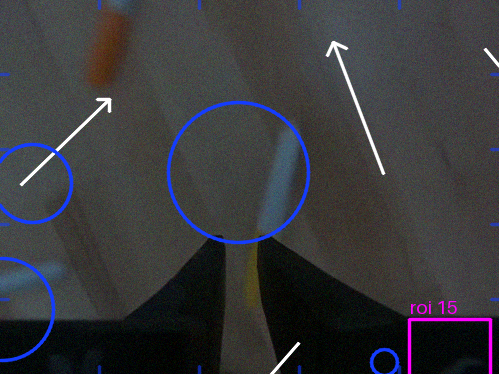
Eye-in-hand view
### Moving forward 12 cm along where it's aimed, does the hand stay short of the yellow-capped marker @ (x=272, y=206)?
no

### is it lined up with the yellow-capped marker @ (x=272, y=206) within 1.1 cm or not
no

